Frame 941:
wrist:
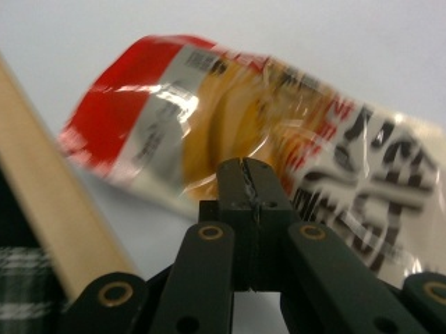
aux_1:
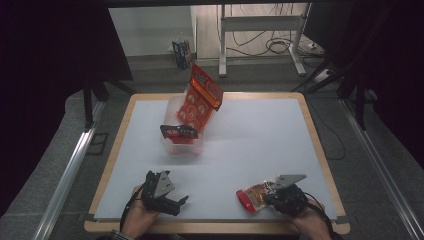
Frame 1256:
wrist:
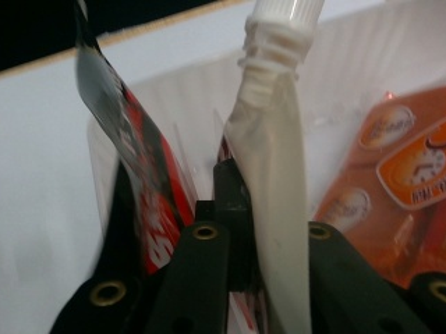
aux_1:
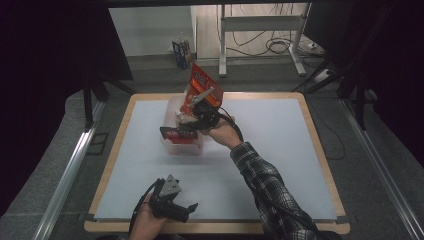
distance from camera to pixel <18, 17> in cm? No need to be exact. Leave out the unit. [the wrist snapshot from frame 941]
17
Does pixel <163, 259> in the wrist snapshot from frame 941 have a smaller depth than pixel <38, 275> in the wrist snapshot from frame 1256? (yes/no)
Yes
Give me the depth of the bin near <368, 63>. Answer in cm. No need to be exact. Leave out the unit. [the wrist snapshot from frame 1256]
22
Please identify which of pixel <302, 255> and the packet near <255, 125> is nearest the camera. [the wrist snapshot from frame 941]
pixel <302, 255>
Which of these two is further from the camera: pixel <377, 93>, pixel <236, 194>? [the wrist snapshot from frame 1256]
pixel <377, 93>
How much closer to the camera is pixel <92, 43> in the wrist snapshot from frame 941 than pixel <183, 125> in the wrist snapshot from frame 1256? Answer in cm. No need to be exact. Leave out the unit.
4
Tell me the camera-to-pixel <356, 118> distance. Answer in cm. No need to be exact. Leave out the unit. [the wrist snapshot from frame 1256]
25
